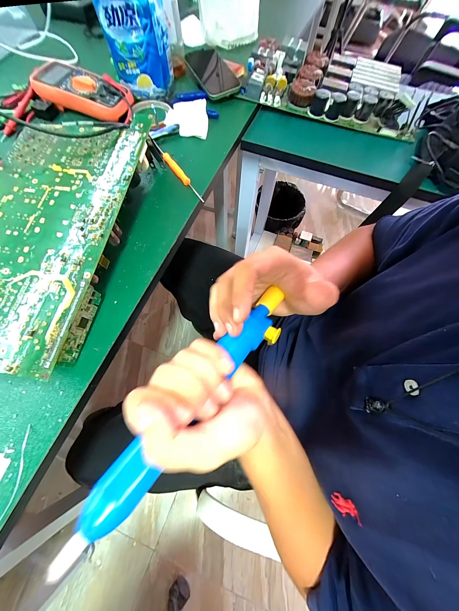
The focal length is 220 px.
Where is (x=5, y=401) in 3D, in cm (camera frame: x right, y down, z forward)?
(-24.2, 10.3, 23.6)

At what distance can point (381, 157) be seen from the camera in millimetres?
438

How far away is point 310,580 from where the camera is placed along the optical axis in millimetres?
214

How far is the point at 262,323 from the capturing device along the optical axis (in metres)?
0.20

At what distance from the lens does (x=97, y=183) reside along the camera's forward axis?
28.6 centimetres

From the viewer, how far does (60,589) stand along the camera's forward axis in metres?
0.62

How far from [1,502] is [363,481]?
322 millimetres

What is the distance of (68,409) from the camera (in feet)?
0.76

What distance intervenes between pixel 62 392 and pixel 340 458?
0.29 metres

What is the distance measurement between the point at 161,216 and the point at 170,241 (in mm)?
52

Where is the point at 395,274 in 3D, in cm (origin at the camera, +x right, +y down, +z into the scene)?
(17.8, -3.3, 23.4)

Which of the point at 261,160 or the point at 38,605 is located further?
the point at 38,605

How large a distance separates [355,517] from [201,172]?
0.56 metres

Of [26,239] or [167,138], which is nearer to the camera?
[26,239]

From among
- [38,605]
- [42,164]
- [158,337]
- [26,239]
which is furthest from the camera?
[158,337]

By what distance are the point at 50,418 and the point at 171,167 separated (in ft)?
1.28

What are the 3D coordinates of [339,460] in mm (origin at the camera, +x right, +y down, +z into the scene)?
(102, 143, 201)

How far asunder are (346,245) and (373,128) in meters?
0.30

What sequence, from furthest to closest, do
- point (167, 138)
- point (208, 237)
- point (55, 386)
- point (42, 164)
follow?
1. point (208, 237)
2. point (167, 138)
3. point (42, 164)
4. point (55, 386)

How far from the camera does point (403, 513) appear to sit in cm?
14.8

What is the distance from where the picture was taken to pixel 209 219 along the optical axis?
46.49 inches

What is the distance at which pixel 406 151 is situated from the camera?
16.84 inches

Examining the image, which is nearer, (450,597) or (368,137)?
(450,597)
